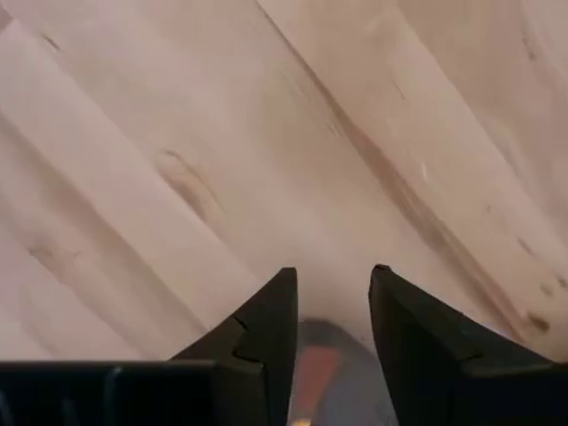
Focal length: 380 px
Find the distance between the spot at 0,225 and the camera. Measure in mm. 221 millimeters
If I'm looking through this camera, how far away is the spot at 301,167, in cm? 19.5 centimeters
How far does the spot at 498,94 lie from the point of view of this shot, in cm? 17.6 centimeters
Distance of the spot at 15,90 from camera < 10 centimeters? no
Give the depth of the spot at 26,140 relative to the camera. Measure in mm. 205 millimeters
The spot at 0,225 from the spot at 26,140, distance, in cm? 5.4 centimeters
